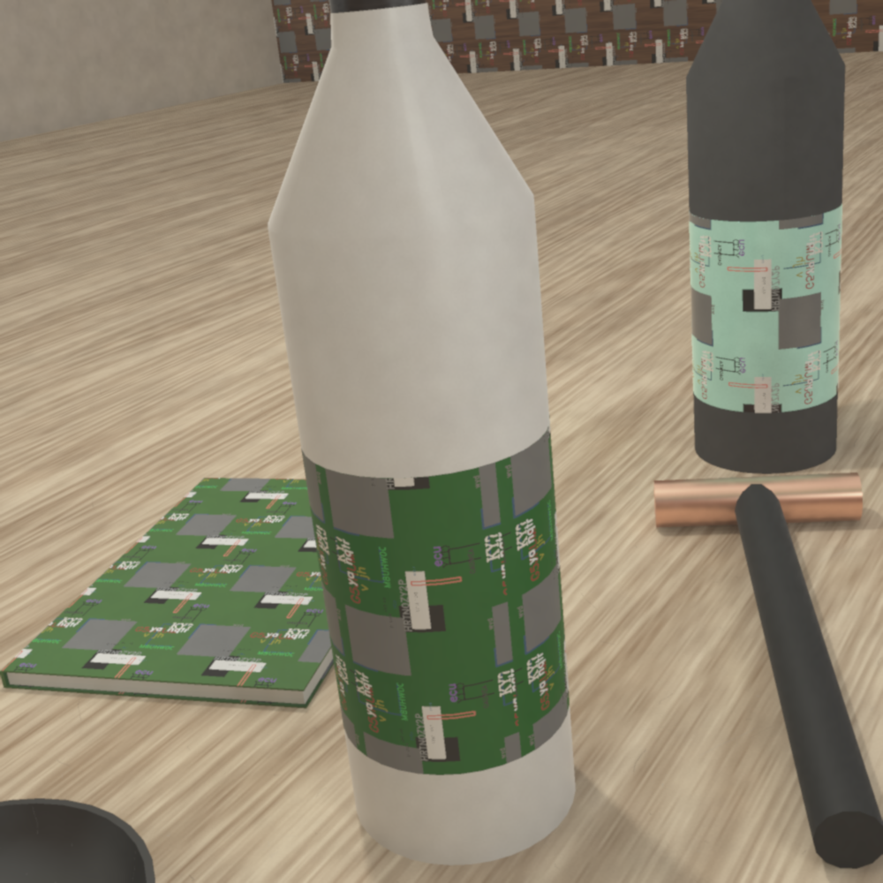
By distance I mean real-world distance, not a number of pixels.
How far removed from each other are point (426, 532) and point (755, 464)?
39.4 cm

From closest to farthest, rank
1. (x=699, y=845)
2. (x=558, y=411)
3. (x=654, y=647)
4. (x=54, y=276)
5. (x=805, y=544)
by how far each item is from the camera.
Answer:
(x=699, y=845) < (x=654, y=647) < (x=805, y=544) < (x=558, y=411) < (x=54, y=276)

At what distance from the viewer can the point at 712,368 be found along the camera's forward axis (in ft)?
2.39

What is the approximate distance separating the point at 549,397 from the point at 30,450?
0.39m

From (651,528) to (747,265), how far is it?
161 mm

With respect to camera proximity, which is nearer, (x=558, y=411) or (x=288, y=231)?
(x=288, y=231)

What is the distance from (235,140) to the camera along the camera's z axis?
2.64 m

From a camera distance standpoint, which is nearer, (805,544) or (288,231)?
(288,231)

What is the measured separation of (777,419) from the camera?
28.32 inches

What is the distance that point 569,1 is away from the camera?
3446mm

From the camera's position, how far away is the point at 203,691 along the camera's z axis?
560mm

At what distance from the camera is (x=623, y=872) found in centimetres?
42.9

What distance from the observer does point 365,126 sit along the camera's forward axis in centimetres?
36.1

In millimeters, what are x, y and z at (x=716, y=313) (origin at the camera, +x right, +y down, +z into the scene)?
(163, -76, 713)

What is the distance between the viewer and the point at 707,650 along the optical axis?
21.95 inches

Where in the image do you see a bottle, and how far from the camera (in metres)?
[426, 445], 0.380 metres

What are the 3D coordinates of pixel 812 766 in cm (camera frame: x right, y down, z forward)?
(13.5, 11.8, 43.8)

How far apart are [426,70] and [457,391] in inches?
3.87
